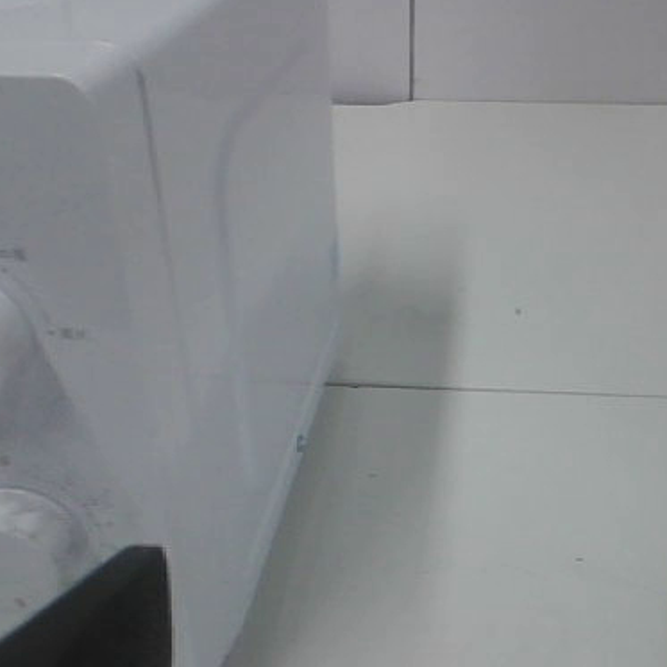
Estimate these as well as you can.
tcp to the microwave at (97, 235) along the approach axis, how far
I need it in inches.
5.0
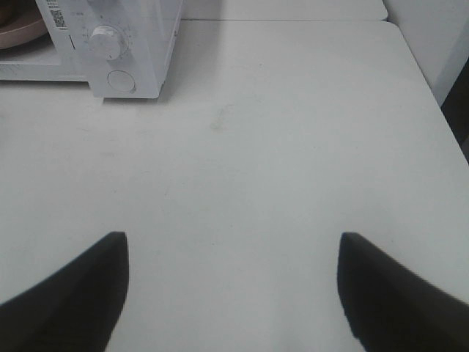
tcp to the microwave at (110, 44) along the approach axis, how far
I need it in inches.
14.0
